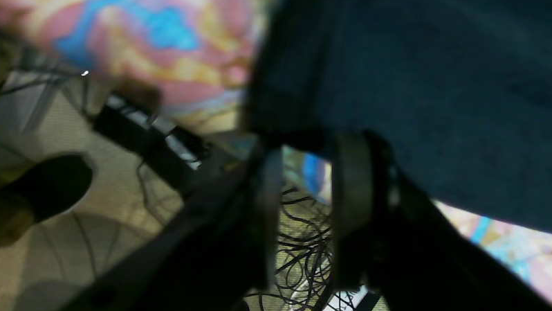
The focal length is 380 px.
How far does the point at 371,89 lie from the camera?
0.134 meters

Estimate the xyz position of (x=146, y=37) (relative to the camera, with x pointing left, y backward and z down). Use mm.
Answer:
(40, -128, -37)

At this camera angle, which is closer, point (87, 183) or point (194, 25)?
point (194, 25)

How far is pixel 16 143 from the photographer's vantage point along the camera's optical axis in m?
0.863

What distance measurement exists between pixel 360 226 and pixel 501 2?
0.105m

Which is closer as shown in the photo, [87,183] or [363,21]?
[363,21]

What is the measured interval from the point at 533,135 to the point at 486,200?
0.106 ft

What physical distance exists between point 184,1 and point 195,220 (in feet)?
0.256

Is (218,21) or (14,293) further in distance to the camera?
(14,293)

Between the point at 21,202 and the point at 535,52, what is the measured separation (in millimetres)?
791

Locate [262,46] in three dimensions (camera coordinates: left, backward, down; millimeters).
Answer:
(4, -131, -36)

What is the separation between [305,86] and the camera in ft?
0.434

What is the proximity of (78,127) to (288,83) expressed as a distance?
0.882 metres

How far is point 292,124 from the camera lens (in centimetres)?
13.3

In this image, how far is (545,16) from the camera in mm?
133

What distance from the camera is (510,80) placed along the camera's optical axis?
0.450 feet

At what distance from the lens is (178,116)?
135mm

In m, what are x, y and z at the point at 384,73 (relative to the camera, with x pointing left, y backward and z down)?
(-0.039, -0.134, -0.029)

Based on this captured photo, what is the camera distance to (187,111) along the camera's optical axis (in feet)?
0.437

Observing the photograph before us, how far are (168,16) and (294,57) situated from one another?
0.042 metres

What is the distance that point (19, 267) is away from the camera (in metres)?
0.940
